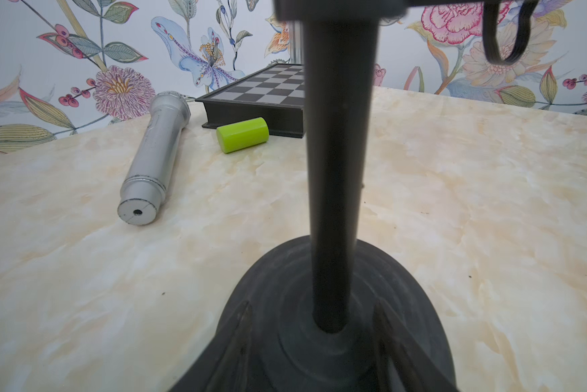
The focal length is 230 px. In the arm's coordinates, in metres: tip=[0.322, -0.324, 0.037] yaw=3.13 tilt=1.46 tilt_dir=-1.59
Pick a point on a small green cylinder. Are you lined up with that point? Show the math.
Small green cylinder: pixel (243, 135)
Going straight down, the gripper lands at: (314, 313)
Gap right in the picture ≈ -0.082 m
Gap up in the picture ≈ 0.205 m
Picture right, in the arm's axes = (cos(yaw), sin(yaw)) = (cos(3.13), sin(3.13)) = (-1.000, 0.012)
Picture up, in the arm's axes = (-sin(yaw), cos(yaw)) = (-0.012, -1.000)
Move = gap right · picture right + gap up · picture up = -0.082 · (-1.000, 0.012) + 0.205 · (-0.012, -1.000) = (0.080, -0.206) m
Goal = tip + move = (0.322, -0.324) + (0.080, -0.206) = (0.402, -0.530) m
Length of the move = √(0.080² + (-0.206)²) = 0.221 m
Lined up (within 0.02 m)? 0.221 ≥ 0.02, so no
